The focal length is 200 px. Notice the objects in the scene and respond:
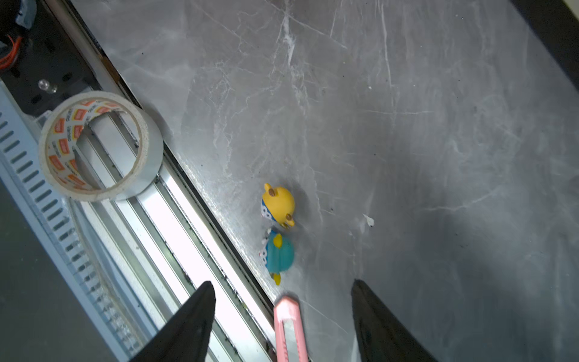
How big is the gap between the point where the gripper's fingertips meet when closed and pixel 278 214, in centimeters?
7.0

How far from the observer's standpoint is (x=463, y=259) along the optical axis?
0.204 meters

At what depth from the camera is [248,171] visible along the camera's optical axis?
0.204m

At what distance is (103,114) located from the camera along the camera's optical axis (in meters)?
0.206

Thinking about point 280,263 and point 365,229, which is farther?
point 365,229

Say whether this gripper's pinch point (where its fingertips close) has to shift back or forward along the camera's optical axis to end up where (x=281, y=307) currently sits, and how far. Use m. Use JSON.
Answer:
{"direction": "forward", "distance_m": 0.094}

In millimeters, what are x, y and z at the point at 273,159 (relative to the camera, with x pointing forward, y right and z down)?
(205, -10, -16)

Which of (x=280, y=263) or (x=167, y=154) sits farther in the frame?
(x=167, y=154)

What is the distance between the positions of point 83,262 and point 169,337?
206 millimetres

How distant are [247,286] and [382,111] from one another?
0.216 m

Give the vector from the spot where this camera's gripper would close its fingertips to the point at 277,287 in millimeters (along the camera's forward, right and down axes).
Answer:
(103, -6, 50)

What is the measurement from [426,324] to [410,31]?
0.921 feet

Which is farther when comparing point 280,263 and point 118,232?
point 118,232

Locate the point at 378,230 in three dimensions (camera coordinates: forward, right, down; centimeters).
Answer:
(20.4, 9.5, 5.0)

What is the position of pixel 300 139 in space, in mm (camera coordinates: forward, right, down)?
(207, 18, -36)

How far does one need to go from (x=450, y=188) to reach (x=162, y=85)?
0.311 m

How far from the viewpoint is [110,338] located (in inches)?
7.58

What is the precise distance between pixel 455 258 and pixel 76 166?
385mm

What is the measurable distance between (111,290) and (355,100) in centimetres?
29.3

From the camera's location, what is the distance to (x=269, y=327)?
19.8 centimetres

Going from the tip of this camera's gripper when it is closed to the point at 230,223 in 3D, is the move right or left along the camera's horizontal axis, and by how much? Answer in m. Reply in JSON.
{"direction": "left", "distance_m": 0.052}

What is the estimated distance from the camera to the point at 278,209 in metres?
0.161

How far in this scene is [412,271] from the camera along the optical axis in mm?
202

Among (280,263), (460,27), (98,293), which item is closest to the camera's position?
(280,263)

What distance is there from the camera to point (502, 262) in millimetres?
204

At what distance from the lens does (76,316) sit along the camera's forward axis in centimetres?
19.3

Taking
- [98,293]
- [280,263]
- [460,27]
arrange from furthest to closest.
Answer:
[460,27] → [98,293] → [280,263]
